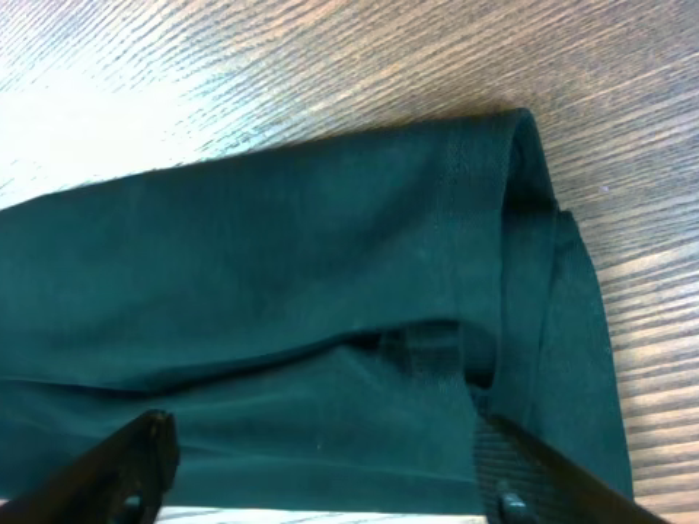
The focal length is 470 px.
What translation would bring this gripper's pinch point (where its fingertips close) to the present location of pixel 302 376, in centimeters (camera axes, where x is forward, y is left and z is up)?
(10.8, 1.5, -1.5)

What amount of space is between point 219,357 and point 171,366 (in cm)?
2.8

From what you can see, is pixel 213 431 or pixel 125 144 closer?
pixel 125 144

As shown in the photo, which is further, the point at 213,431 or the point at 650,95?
the point at 213,431

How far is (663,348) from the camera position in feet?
0.551

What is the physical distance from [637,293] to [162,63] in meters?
0.194

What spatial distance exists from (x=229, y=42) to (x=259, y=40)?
13mm

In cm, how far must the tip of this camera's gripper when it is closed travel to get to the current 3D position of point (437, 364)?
9.1

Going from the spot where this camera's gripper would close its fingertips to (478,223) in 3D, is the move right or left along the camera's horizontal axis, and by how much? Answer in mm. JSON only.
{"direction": "right", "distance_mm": 47}

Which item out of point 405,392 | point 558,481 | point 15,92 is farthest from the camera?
point 15,92

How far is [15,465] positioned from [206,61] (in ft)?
0.974

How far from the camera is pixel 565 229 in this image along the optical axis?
15.5 centimetres

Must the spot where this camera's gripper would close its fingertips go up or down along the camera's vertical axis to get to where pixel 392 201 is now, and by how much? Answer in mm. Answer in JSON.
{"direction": "up", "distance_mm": 56}

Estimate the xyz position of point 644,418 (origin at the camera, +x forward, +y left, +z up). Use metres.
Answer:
(0.179, -0.108, -0.058)

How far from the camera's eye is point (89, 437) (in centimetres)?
26.4

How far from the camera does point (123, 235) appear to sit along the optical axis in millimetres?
210

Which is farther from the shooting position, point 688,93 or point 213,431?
point 213,431

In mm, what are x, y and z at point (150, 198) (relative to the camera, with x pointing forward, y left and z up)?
(203, 88, 28)

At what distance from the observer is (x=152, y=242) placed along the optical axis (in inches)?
8.12

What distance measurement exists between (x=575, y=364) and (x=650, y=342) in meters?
0.026

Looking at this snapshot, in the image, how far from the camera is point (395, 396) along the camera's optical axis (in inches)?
7.40

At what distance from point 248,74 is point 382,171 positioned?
6.3 centimetres

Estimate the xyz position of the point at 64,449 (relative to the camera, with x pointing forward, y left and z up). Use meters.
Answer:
(0.280, 0.175, -0.115)

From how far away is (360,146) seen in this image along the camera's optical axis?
169mm

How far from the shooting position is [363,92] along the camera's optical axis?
0.166 metres

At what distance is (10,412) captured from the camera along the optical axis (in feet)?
0.914

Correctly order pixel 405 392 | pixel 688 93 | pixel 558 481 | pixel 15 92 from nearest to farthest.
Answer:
pixel 558 481, pixel 688 93, pixel 405 392, pixel 15 92
